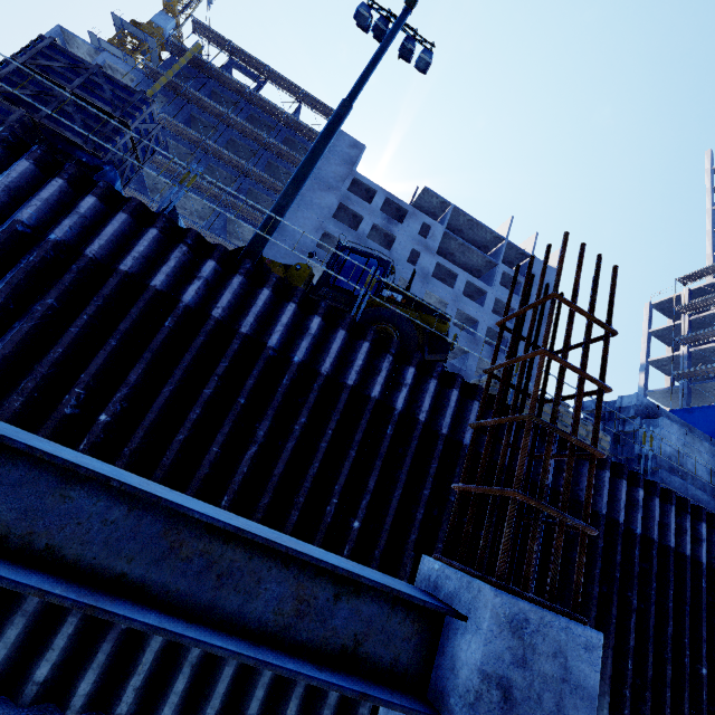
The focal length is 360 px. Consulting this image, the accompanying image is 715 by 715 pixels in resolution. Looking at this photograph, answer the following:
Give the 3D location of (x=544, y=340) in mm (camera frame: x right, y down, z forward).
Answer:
(1076, -100, 2055)

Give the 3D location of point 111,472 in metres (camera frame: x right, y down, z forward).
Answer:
(-0.94, 0.44, 1.36)

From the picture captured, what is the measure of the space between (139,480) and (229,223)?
37.0 m

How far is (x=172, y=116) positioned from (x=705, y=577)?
44.4 m

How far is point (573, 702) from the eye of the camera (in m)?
1.47

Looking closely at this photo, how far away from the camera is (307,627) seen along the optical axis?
146 cm

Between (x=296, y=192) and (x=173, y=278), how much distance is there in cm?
352

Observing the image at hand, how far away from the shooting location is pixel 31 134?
6727 mm

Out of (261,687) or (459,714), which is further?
(261,687)

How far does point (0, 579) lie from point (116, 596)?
0.34 meters

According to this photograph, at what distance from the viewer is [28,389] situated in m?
4.73

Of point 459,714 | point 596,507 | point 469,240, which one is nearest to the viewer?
point 459,714

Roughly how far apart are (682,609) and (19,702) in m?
11.2

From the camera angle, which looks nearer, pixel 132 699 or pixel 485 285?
pixel 132 699

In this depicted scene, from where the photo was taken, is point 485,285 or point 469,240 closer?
point 485,285

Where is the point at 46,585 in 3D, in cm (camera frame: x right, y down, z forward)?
(-100, 73, 115)

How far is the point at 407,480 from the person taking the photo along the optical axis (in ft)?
20.4

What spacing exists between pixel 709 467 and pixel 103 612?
13894 mm

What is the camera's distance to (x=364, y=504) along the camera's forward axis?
5.80m

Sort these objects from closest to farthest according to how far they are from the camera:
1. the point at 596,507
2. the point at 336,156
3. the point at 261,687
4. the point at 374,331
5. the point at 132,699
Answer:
the point at 132,699 < the point at 261,687 < the point at 374,331 < the point at 596,507 < the point at 336,156

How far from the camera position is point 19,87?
261 inches

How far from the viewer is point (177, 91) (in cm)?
3306

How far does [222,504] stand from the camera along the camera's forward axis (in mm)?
5129
